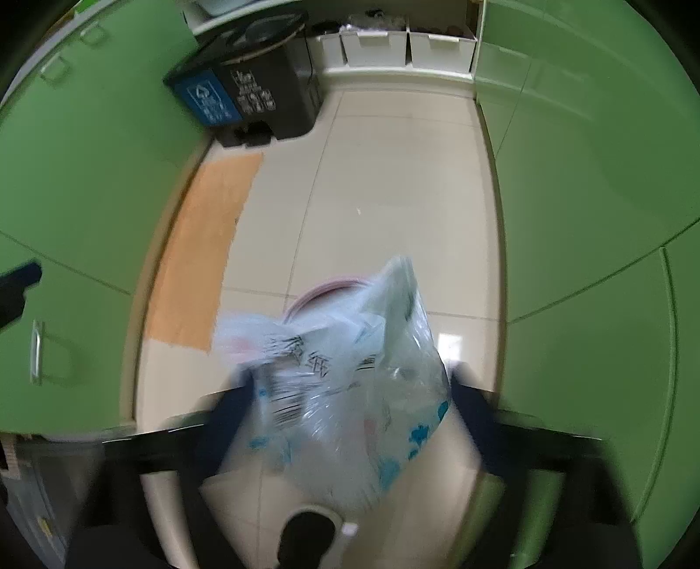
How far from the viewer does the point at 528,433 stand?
63 millimetres

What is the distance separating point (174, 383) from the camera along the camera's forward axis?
1.880 ft

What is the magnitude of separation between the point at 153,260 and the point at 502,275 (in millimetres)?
940

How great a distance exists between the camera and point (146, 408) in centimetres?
56.7

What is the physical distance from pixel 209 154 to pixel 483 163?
0.900 meters

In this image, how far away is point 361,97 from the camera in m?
0.735

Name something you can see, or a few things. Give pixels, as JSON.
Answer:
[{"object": "plastic bag", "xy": [345, 385]}]

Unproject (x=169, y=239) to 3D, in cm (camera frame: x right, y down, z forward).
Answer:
(-58.2, -18.6, 69.3)

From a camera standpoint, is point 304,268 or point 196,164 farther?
point 196,164

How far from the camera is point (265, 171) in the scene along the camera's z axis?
2.281ft

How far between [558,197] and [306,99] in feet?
2.319

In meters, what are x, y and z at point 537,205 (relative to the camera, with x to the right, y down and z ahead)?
(0.287, -0.144, 0.330)

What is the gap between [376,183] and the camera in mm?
626

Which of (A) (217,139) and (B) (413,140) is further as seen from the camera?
(A) (217,139)

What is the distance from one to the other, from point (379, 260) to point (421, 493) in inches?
19.99

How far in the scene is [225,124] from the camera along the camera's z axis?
2.140 ft

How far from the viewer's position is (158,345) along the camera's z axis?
0.606 meters

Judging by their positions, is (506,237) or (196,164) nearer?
(506,237)
